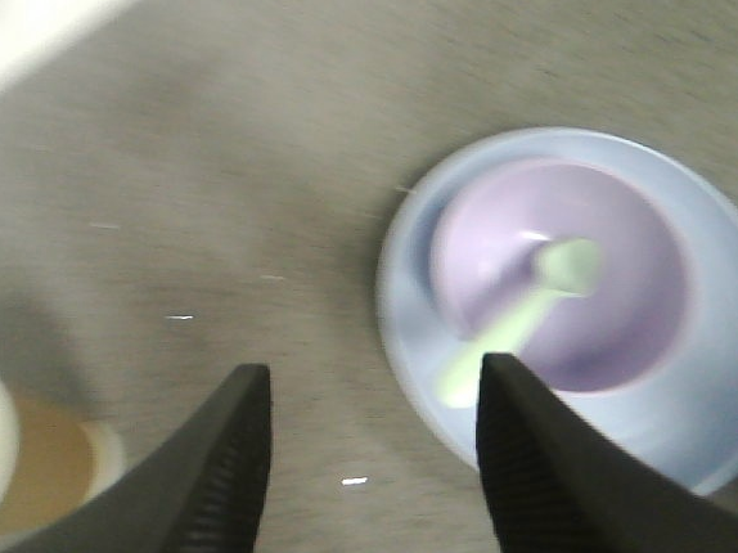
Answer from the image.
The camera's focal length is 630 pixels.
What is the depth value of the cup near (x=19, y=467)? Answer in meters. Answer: ~0.293 meters
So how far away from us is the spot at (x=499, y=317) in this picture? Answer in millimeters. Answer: ~385 millimeters
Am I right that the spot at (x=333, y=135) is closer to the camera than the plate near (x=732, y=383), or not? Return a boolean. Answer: False
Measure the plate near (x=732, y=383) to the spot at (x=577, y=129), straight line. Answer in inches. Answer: ~7.3 inches
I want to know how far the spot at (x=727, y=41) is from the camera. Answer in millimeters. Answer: ~437 millimeters
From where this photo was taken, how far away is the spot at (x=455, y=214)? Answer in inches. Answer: ~15.7 inches
